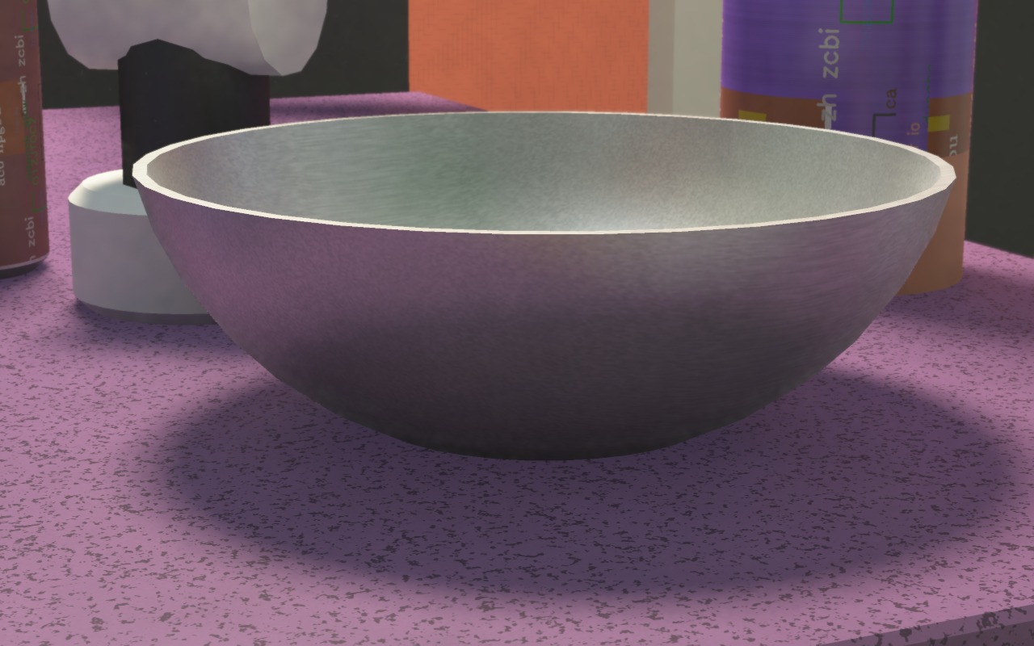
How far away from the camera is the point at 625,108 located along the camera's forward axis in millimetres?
3363

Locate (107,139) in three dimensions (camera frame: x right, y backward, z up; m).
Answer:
(-0.188, -0.898, 0.085)

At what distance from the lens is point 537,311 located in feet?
1.181

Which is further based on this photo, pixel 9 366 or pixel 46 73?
pixel 46 73

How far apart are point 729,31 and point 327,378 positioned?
0.238m

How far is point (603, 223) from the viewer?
51.7 centimetres

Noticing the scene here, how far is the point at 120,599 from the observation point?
0.335 m

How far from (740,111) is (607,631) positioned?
28.8 cm

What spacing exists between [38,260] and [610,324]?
0.949 ft

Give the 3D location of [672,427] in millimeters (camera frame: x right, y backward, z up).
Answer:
(32, -398, -21)

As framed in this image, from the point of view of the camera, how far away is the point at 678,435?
40.6 cm

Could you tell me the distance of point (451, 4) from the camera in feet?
10.665

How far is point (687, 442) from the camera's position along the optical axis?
1.400 feet

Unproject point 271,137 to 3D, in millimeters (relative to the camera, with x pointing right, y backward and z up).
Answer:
(-62, -493, 47)

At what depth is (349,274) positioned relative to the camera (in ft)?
1.194

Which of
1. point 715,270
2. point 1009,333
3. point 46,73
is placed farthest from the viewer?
point 46,73

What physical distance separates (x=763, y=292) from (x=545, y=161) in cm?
16.4

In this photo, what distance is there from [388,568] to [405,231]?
0.061 m

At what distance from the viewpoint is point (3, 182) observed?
1.913ft

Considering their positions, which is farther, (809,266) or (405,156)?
(405,156)

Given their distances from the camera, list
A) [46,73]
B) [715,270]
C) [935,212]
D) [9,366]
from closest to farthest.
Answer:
[715,270], [935,212], [9,366], [46,73]

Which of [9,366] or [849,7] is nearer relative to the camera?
[9,366]

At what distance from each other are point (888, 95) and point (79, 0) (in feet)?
0.749
